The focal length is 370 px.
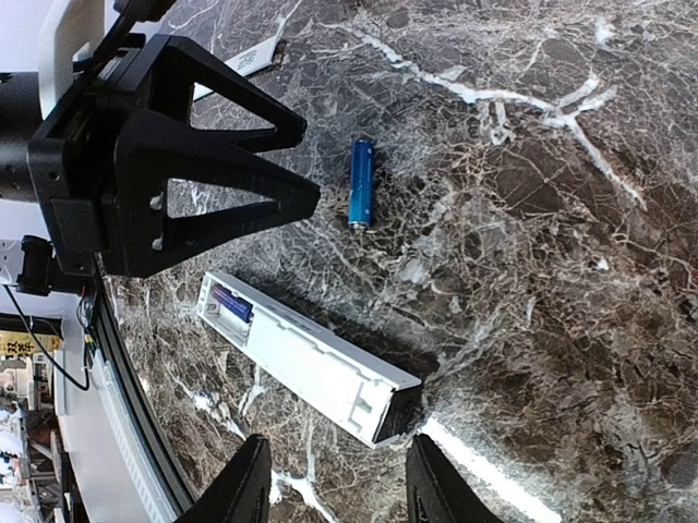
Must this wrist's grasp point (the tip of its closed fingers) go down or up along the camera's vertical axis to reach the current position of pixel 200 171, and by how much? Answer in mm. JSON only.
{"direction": "up", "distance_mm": 81}

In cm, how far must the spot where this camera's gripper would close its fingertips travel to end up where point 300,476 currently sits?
11.3

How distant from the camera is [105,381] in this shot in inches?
16.20

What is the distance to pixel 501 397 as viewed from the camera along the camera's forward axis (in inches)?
4.93

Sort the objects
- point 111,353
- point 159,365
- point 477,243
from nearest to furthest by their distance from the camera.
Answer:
point 477,243 → point 159,365 → point 111,353

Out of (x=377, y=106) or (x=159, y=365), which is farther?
(x=159, y=365)

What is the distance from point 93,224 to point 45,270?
1.641 feet

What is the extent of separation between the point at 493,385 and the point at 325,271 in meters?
0.100

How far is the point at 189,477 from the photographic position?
0.257m

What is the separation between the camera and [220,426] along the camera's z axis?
0.770 feet

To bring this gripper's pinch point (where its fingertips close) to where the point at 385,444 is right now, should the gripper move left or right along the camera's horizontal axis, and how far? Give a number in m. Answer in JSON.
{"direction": "right", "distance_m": 0.019}

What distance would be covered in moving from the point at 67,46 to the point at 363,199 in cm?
13.8

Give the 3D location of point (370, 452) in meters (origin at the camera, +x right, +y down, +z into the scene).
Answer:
(0.015, 0.088, 0.158)

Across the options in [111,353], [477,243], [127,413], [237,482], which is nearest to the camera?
[237,482]

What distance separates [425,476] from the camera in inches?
2.97

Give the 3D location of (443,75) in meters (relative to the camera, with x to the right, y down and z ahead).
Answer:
(0.050, -0.090, 0.160)

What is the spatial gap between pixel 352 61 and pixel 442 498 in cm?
21.7

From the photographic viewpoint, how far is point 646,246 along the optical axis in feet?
0.321

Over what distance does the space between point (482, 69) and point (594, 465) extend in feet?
0.555

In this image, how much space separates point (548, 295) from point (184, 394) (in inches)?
10.54

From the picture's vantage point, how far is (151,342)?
0.326m

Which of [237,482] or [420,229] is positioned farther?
[420,229]

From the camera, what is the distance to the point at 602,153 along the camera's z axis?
0.111 meters

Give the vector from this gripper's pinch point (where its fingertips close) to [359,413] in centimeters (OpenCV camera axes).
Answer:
(0.8, 0.7, 4.4)

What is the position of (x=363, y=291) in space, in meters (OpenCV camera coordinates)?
(0.012, 0.014, 0.174)

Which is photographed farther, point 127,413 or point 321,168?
point 127,413

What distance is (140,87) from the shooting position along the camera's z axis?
0.110 m
